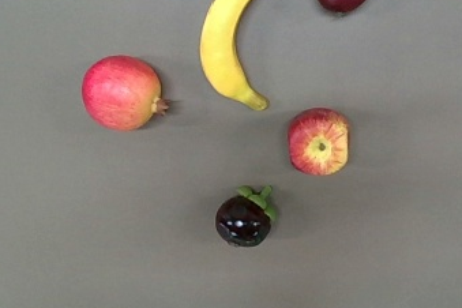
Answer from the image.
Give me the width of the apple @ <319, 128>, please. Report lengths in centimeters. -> 6.1 centimeters
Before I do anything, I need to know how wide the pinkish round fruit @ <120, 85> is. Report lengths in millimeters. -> 76 millimeters
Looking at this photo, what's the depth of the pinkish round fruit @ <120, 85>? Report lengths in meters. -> 0.517 meters
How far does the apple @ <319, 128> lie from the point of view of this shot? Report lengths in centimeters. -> 53.3 centimeters
